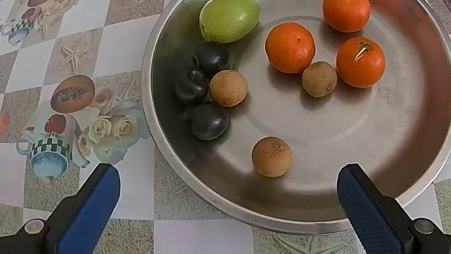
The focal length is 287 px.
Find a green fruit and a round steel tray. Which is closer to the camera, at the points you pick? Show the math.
Green fruit: at (229, 17), depth ≈ 21.4 cm
Round steel tray: at (405, 140), depth ≈ 17.4 cm
Comparison: 17.4 < 21.4
Closer to the camera: round steel tray
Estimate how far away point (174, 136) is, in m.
0.180
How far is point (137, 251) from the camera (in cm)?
16.9
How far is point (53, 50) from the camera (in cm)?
27.4
